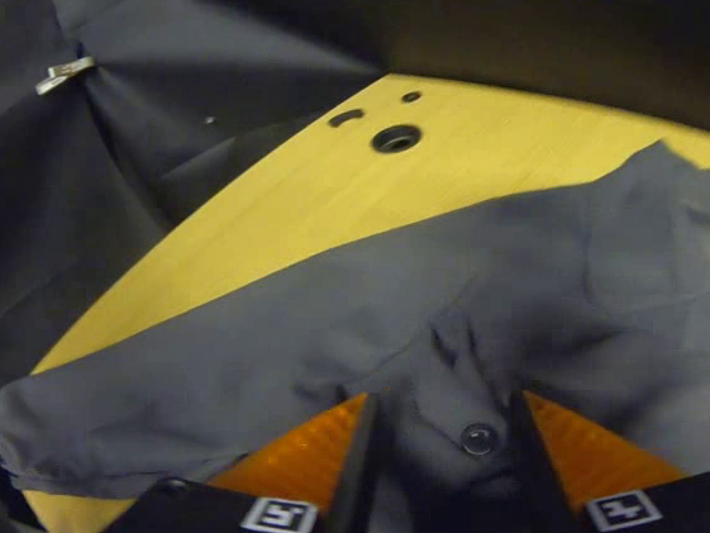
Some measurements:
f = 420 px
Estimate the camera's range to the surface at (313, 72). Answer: 0.527 metres
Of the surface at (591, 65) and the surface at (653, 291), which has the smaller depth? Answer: The surface at (653, 291)
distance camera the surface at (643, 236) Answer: 0.218 metres
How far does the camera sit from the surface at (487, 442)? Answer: 0.174 metres
